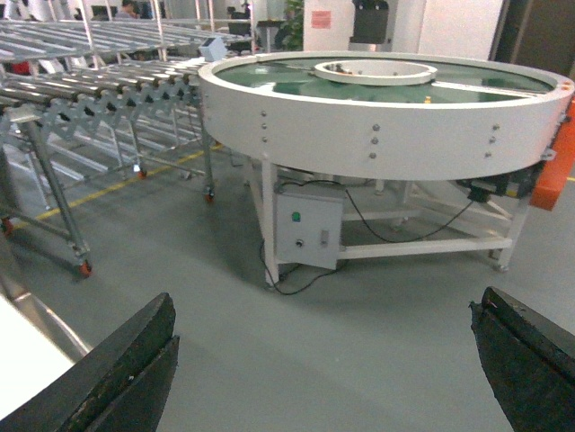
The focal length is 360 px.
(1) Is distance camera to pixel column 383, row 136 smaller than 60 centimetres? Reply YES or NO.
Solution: NO
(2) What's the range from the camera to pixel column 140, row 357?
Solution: approx. 8 centimetres
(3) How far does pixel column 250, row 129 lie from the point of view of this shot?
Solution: approx. 133 centimetres
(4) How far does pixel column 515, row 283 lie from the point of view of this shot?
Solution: approx. 172 centimetres
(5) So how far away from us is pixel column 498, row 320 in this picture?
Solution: approx. 9 centimetres
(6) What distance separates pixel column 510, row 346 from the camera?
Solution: approx. 9 centimetres
